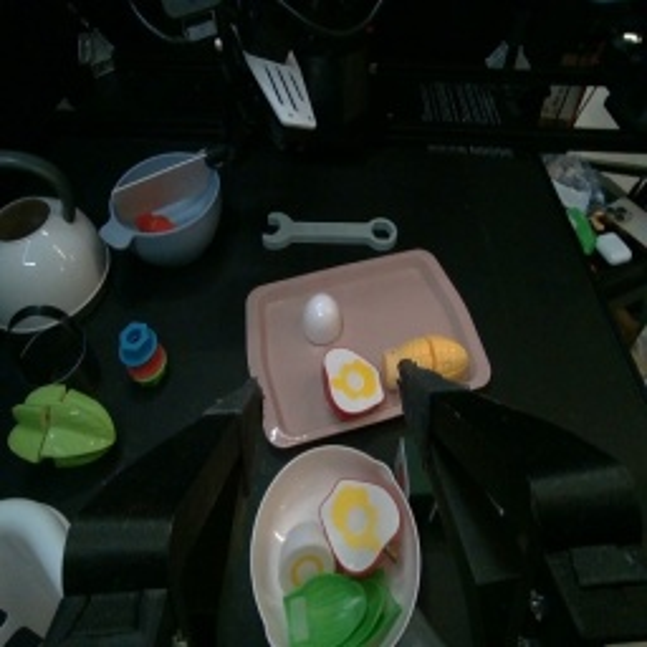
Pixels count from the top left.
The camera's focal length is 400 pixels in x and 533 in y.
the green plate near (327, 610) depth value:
24 cm
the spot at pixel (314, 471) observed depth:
31 cm
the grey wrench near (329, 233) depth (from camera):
49 cm
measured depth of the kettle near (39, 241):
39 cm
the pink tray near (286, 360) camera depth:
40 cm
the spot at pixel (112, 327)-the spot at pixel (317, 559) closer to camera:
the spot at pixel (317, 559)
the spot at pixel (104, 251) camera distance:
45 cm
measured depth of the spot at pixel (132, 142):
61 cm
